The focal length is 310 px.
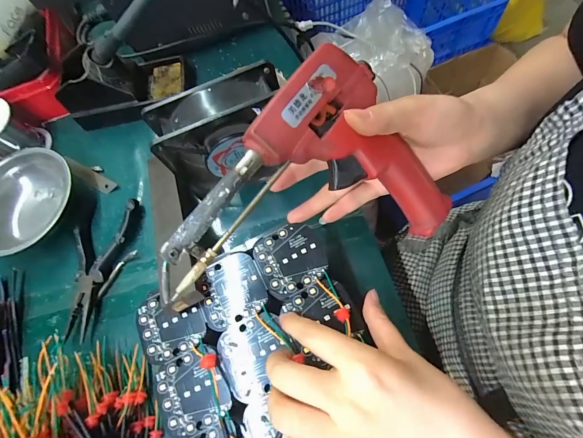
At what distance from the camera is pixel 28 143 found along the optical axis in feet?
1.292

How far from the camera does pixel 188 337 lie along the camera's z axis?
0.246m

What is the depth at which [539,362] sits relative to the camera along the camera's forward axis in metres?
0.176

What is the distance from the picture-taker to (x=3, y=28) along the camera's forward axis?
39.4cm

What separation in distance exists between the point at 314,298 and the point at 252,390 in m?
0.080

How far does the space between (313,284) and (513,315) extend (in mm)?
134

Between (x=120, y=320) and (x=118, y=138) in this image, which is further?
(x=118, y=138)

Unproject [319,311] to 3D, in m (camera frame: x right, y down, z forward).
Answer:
(0.022, 0.070, 0.240)

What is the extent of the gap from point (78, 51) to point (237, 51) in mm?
189

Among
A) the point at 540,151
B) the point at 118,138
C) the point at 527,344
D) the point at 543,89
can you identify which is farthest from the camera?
the point at 118,138

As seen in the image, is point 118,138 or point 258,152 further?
point 118,138

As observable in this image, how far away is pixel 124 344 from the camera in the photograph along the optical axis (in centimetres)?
30.8

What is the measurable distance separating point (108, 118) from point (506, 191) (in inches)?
17.33

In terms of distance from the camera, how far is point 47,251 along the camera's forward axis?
35.8 cm

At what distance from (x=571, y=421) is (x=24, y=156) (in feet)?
1.724

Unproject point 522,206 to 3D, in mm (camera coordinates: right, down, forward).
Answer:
(149, -8, 202)

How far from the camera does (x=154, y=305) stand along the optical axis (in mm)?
259

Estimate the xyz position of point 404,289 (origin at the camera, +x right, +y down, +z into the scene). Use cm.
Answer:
(14.2, 8.8, 39.3)

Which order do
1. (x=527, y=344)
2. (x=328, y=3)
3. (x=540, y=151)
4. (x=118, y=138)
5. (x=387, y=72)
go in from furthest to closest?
1. (x=328, y=3)
2. (x=387, y=72)
3. (x=118, y=138)
4. (x=540, y=151)
5. (x=527, y=344)

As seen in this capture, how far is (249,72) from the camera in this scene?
0.261 meters

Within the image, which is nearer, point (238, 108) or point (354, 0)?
point (238, 108)

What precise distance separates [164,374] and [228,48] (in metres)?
0.400

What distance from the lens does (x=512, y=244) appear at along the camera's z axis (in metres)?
0.207
